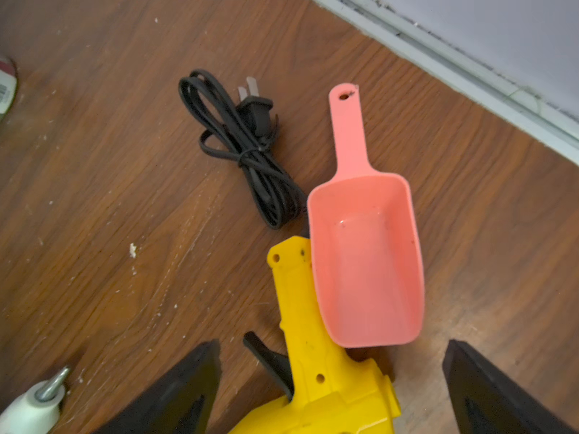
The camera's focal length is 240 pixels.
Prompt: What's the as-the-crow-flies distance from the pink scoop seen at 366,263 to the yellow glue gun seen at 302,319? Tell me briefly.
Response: 47 mm or so.

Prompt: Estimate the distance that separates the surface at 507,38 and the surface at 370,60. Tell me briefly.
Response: Estimated: 93 mm.

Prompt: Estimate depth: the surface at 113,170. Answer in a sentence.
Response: It's about 230 mm away.

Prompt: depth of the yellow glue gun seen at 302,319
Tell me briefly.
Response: 133 mm or so.

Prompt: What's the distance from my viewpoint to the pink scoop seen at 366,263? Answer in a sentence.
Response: It's 138 mm away.

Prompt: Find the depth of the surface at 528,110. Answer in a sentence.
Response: That's 143 mm.

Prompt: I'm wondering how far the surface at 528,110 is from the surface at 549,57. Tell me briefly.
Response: Straight line: 31 mm.

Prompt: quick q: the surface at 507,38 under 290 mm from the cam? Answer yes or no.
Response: yes

